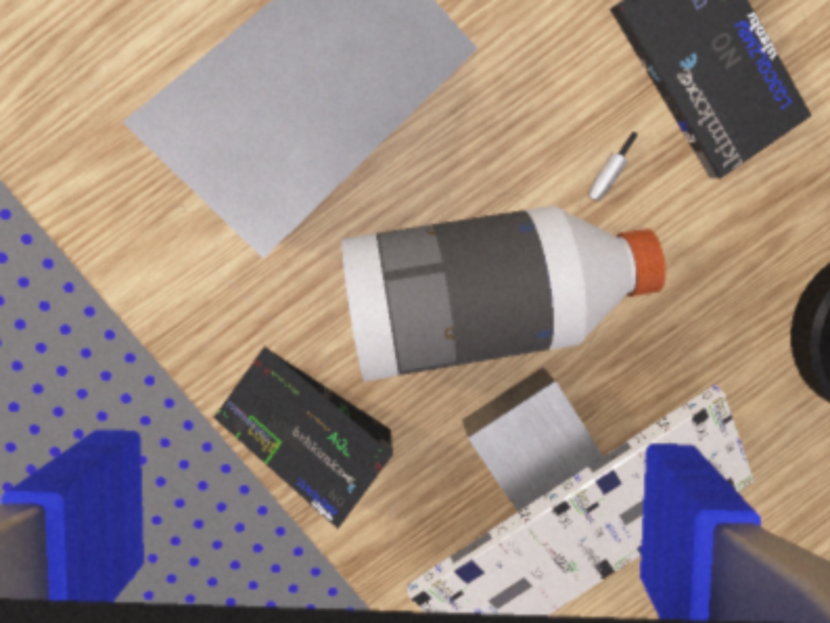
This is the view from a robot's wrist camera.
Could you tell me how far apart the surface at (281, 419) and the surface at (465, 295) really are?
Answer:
12 cm.
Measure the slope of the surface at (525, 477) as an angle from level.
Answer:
0 deg.
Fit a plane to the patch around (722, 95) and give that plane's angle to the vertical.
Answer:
90 deg.
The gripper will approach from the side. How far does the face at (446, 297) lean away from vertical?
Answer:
81 deg.
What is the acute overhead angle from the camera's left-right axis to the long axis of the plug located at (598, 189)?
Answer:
58 deg.
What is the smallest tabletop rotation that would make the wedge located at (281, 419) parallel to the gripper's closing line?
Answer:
35 deg.
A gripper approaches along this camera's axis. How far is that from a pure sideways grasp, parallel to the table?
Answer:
77 deg.
